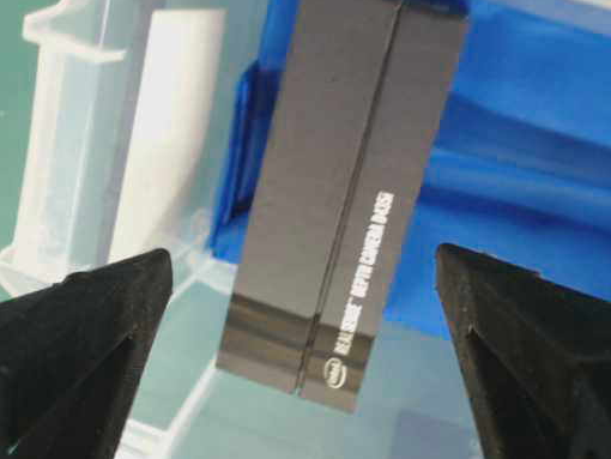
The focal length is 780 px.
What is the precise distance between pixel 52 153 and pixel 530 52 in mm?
189

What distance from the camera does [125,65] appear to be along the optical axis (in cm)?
22.8

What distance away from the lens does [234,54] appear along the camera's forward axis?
0.307 m

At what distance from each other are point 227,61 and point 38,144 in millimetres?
99

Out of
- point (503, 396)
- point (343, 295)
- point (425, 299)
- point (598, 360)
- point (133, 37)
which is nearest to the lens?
point (598, 360)

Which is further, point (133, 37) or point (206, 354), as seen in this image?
point (206, 354)

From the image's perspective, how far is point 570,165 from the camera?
1.053 ft

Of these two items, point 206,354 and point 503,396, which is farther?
point 206,354

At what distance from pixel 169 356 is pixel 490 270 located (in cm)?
20.4

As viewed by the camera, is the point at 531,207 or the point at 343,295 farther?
the point at 531,207

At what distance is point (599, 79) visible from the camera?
306 millimetres

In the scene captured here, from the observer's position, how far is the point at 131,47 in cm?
22.8

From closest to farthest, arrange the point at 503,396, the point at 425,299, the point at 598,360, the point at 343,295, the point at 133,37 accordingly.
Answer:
the point at 598,360, the point at 503,396, the point at 133,37, the point at 343,295, the point at 425,299

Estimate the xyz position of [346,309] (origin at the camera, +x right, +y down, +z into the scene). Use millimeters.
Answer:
(14, 27, 265)

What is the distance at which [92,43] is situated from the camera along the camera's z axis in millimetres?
213

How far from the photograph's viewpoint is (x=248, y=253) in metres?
0.268

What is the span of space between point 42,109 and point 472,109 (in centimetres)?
17.7

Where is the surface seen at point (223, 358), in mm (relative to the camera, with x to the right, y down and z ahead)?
(-30, 47, 282)

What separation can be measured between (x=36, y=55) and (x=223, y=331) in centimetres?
20.1

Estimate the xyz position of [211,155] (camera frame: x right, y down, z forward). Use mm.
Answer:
(-39, -31, 323)

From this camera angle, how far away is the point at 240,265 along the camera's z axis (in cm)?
27.0

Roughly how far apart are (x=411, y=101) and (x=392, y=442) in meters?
0.141

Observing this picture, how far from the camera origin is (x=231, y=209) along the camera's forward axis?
35.8 cm
